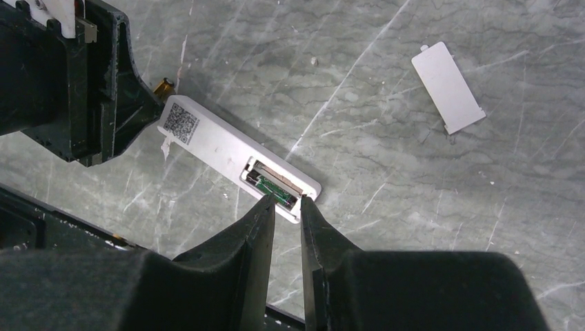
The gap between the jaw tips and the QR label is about 14.6 centimetres.
